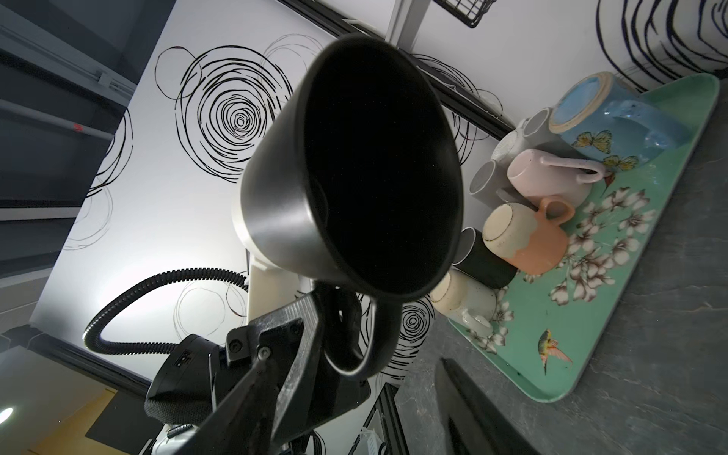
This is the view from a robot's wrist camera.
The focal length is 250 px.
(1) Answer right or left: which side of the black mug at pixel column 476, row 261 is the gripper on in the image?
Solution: left
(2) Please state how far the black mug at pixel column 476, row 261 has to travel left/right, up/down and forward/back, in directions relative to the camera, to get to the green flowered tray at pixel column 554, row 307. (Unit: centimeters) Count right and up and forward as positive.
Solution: +6.8, -5.0, -9.8
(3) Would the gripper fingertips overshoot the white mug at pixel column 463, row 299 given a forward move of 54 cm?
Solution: Yes
